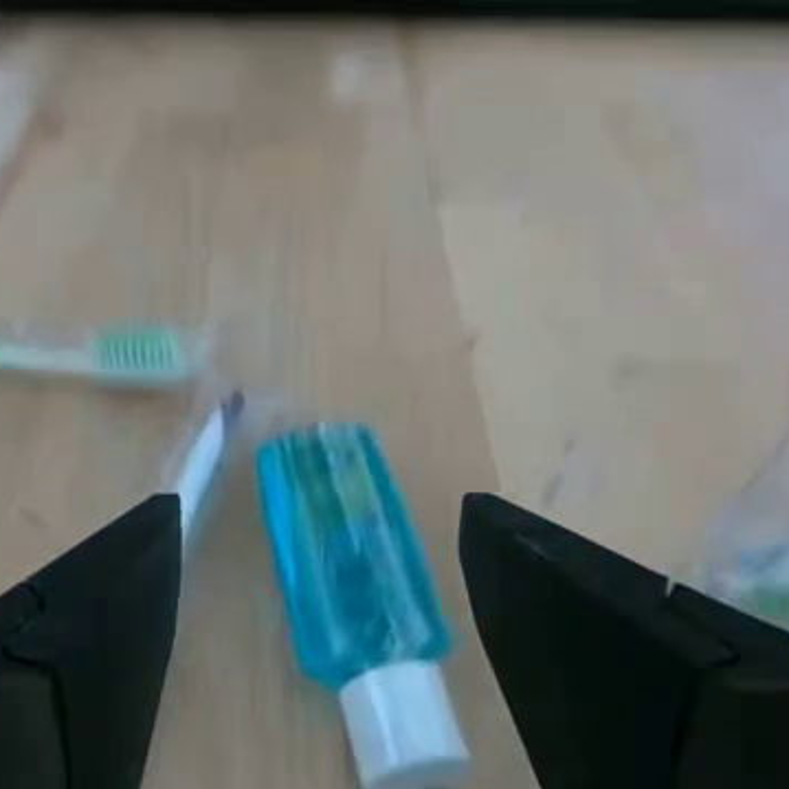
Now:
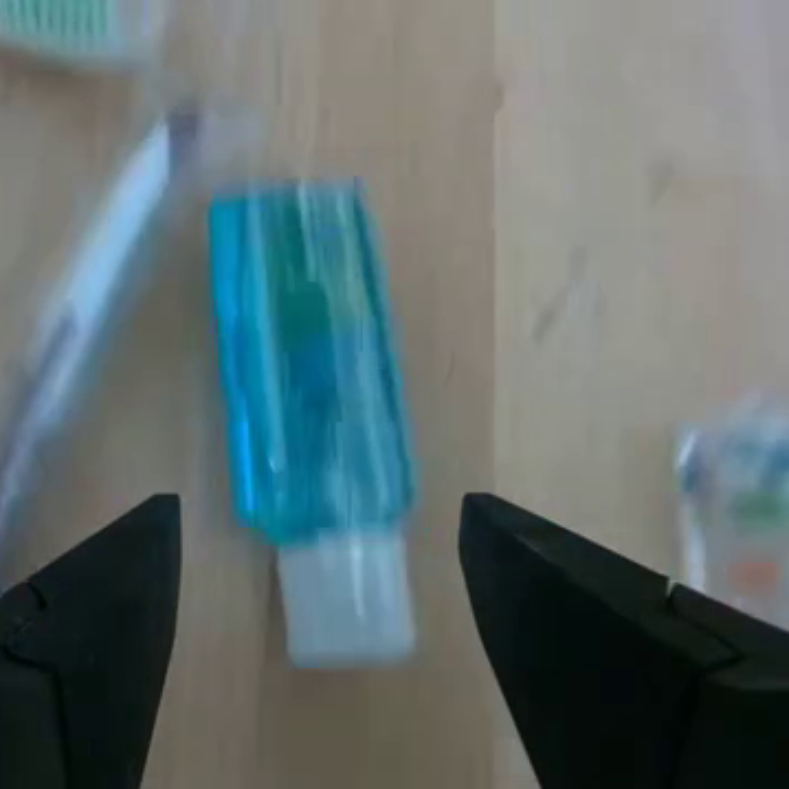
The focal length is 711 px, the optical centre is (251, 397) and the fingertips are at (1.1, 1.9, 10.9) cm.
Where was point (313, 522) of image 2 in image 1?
[360, 663]
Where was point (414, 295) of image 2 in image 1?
[432, 508]
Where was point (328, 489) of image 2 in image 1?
[368, 635]
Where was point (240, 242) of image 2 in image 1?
[281, 469]
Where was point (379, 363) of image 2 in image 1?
[395, 532]
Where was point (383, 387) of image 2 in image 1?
[402, 548]
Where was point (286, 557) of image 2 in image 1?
[345, 697]
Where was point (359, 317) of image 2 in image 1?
[374, 501]
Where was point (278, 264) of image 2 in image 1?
[303, 479]
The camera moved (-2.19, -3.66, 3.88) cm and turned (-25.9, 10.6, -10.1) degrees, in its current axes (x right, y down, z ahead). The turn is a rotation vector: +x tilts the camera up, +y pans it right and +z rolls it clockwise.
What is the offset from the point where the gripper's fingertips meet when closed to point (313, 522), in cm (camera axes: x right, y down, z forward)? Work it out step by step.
Same point in image 1: (360, 663)
Lens distortion: small
Corrected for the turn = (360, 663) rotated by (25.9, -10.6, 10.1) degrees = (206, 332)
Disparity in y = 332 - 522 = -190 px
Pixels from centre = 332 - 397 = -65 px
Depth = (focal length * move down - pixels from centre * move ahead) / disparity = (711 * (-3.66) - (-65) * 3.88) / (-190) = (-2602.26 - (-252.2)) / (-190) = -2350.06 / (-190) = 12.4 cm
Right of the camera = (x - centre x) * depth / focal length = (313 - 251) * 12.4 / 711 = 1.1 cm
Down from the camera = (y - centre y) * depth / focal length = (522 - 397) * 12.4 / 711 = 2.2 cm
Offset = (right, down, depth) - fingertips = (1.1, 2.2, 12.4) - (1.1, 1.9, 10.9) = (0.0, 0.3, 1.5) cm
Between the fingers? maybe
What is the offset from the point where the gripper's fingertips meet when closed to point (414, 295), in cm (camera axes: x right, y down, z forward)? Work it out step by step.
Same point in image 1: (432, 508)
Lens distortion: small
Corrected for the turn = (432, 508) rotated by (25.9, -10.6, 10.1) degrees = (305, 200)
Disparity in x = 305 - 414 = -109 px
Pixels from centre = 305 - 251 = 54 px
Depth = (focal length * move right - pixels from centre * move ahead) / disparity = (711 * (-2.19) - 54 * 3.88) / (-109) = (-1557.09 - 209.52) / (-109) = -1766.61 / (-109) = 16.2 cm
Right of the camera = (x - centre x) * depth / focal length = (414 - 251) * 16.2 / 711 = 3.7 cm
Down from the camera = (y - centre y) * depth / focal length = (295 - 397) * 16.2 / 711 = -2.3 cm
Offset = (right, down, depth) - fingertips = (3.7, -2.3, 16.2) - (1.1, 1.9, 10.9) = (2.6, -4.2, 5.3) cm
Between the fingers? no
